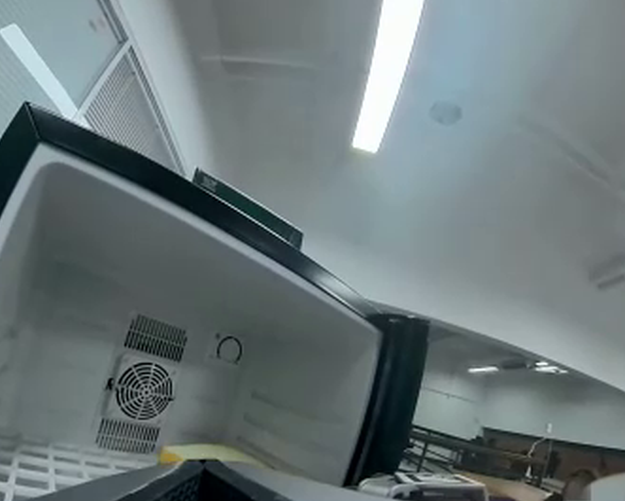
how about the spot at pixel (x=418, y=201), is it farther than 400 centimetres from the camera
no
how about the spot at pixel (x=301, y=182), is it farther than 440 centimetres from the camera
no
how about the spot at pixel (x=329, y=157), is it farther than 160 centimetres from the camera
yes
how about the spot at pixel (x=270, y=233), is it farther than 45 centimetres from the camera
no
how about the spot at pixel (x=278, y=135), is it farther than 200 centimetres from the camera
yes
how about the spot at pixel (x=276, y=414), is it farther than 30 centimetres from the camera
yes
